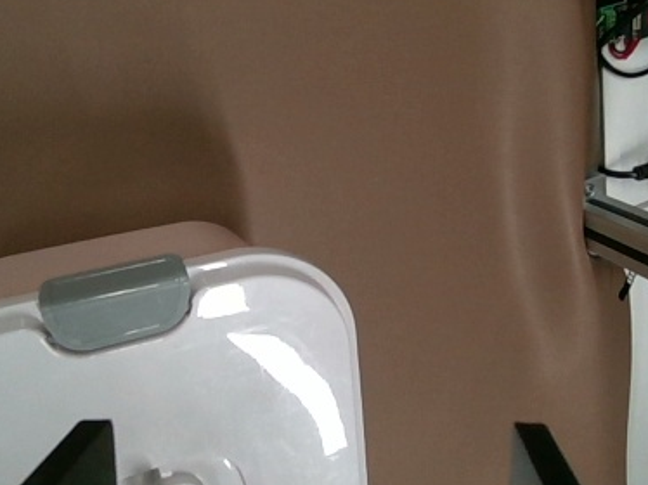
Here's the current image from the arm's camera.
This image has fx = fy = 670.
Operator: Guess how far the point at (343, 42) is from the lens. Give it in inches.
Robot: I'd estimate 18.6 inches.
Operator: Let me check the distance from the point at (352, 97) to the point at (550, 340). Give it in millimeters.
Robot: Estimated: 320 millimeters.
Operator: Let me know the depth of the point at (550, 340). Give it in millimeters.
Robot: 642 millimeters from the camera.
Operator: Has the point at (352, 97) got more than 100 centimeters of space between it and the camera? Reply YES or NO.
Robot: NO.
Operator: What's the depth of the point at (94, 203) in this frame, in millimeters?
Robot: 447 millimeters or so.
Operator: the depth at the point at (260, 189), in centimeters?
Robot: Approximately 48.6 centimeters.
